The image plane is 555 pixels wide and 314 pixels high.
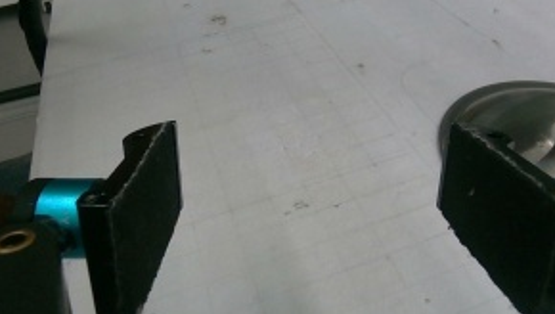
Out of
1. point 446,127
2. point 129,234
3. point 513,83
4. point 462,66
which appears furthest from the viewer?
point 462,66

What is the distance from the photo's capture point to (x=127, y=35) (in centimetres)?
39.9

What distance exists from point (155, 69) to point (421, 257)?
10.15 inches

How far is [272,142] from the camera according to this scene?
0.934 ft

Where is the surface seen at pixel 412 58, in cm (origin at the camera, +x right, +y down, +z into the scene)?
(11.1, -8.1, 34.0)

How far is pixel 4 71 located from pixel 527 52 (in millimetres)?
1781

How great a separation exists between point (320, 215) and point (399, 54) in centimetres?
17.5

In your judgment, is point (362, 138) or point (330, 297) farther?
point (362, 138)

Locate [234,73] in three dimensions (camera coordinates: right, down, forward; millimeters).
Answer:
(-36, -69, 342)

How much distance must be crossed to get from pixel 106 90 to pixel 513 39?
0.345 metres

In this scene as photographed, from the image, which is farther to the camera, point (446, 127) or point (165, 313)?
point (446, 127)

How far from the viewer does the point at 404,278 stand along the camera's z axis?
0.702ft

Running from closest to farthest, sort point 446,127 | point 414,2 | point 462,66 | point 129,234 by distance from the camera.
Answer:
point 129,234, point 446,127, point 462,66, point 414,2

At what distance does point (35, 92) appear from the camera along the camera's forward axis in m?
1.426

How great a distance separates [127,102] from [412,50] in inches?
9.38

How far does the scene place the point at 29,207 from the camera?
0.248 ft

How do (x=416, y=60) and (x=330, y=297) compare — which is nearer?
(x=330, y=297)

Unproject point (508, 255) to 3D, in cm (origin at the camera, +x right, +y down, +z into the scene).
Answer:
(4.6, 1.9, 8.4)

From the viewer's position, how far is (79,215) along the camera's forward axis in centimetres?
7.1

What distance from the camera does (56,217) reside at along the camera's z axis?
7.5cm

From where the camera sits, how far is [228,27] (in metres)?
0.394

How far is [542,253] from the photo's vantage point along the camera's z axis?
0.244ft

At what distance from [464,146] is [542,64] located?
0.281 m
